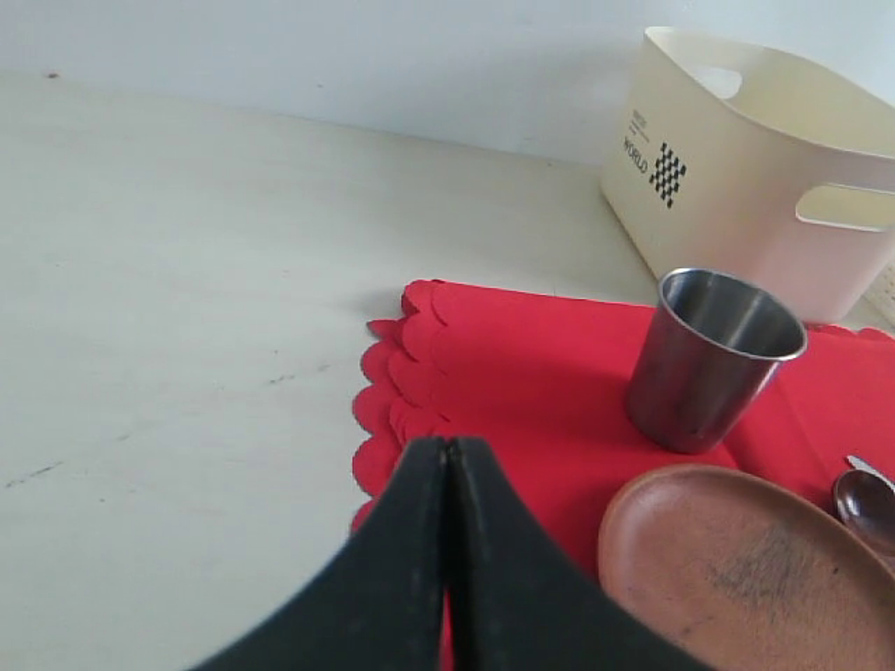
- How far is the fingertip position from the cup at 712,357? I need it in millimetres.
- 244 mm in a straight line.
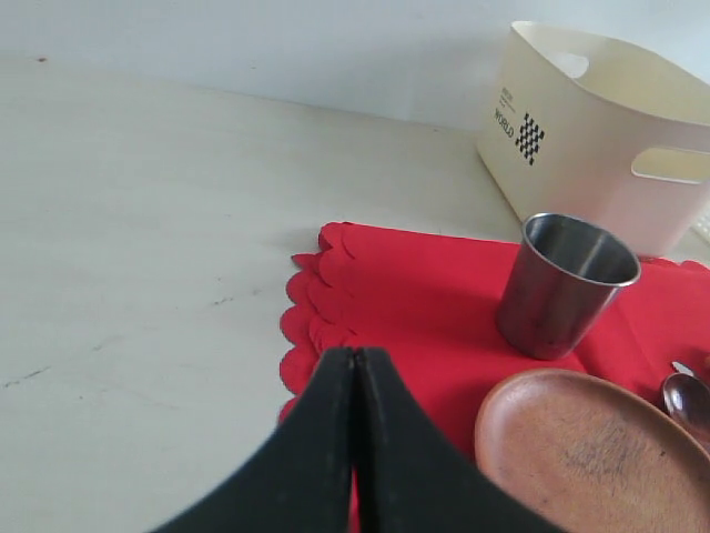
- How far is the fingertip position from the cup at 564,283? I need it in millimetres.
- 245 mm in a straight line.
